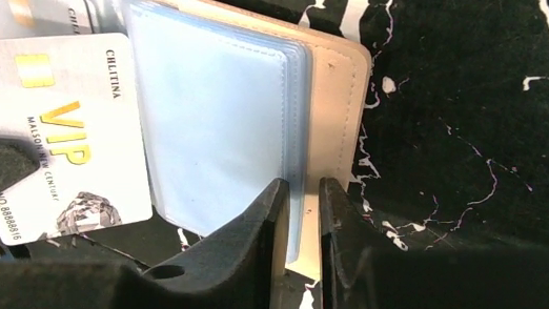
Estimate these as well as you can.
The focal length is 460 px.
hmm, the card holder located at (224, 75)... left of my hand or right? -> left
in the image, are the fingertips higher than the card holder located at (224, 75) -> no
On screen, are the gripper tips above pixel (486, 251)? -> yes
